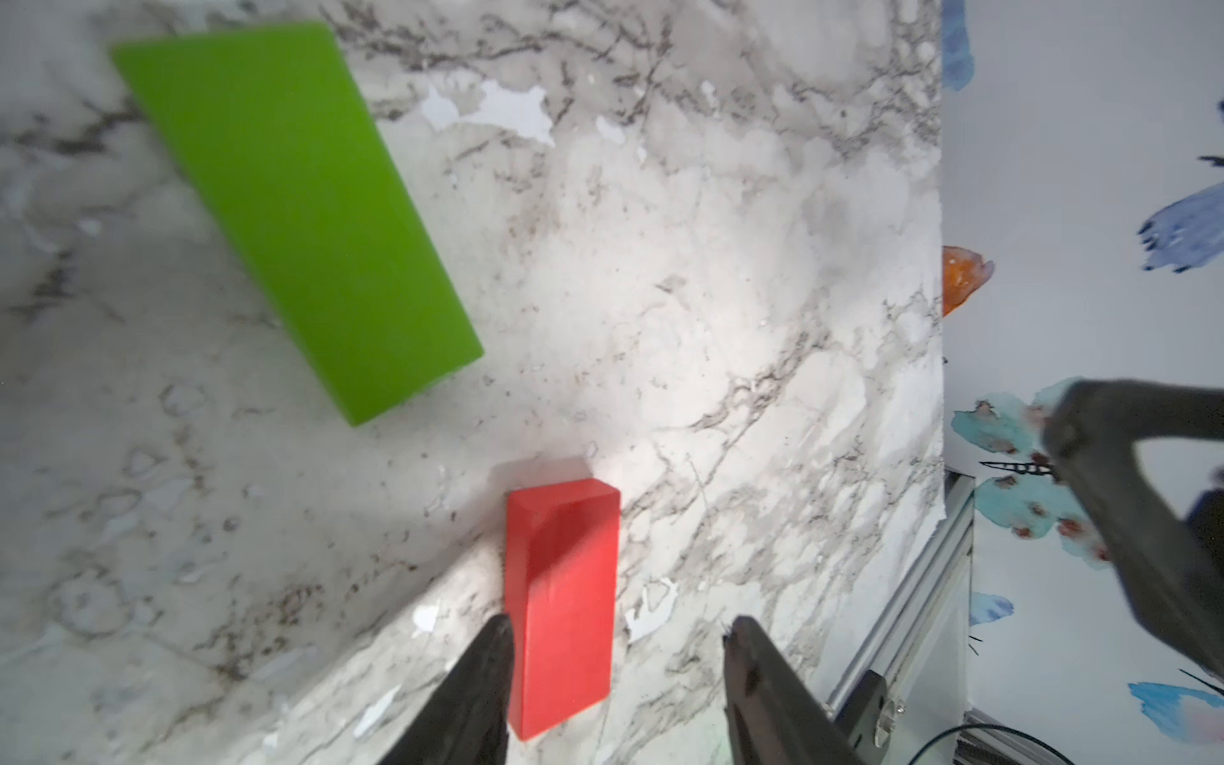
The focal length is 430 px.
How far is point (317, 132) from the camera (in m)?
0.077
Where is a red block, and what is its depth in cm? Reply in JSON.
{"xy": [563, 519], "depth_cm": 11.5}
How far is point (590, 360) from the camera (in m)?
0.135
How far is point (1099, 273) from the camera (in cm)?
30.0
